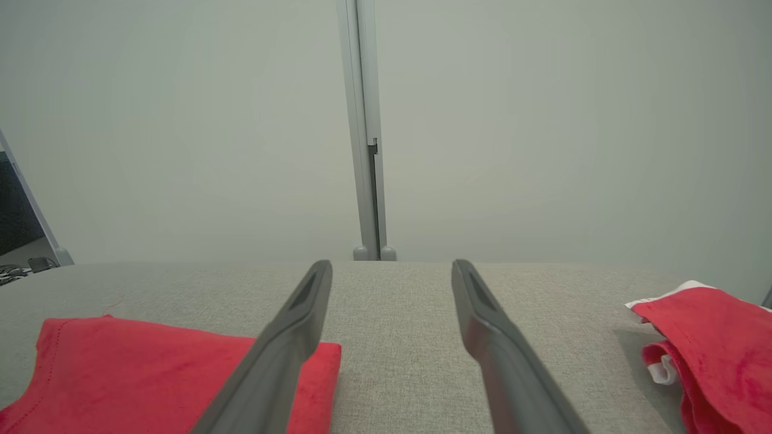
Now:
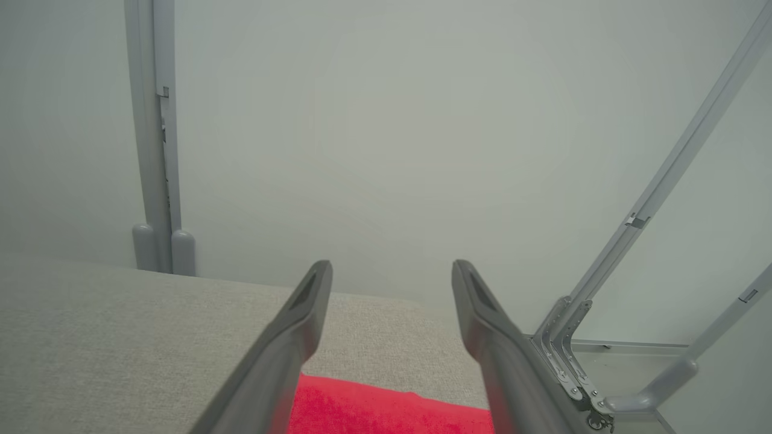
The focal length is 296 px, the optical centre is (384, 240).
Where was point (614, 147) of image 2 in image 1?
out of view
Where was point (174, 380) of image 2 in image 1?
hidden
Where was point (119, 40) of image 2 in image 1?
[342, 113]
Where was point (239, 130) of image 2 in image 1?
[428, 156]
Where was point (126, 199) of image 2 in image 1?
[349, 229]
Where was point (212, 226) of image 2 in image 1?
[410, 240]
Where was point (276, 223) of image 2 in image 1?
[461, 228]
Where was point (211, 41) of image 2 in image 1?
[404, 94]
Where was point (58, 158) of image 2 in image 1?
[305, 207]
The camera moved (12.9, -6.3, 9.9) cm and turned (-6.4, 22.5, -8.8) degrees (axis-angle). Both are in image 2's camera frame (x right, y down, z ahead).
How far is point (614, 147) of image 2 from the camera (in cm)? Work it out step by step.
Same point in image 1: out of view, so can't triangulate
Depth ≈ 60.3 cm
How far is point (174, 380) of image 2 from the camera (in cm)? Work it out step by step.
Same point in image 1: hidden, so can't triangulate
Depth ≈ 23.4 cm
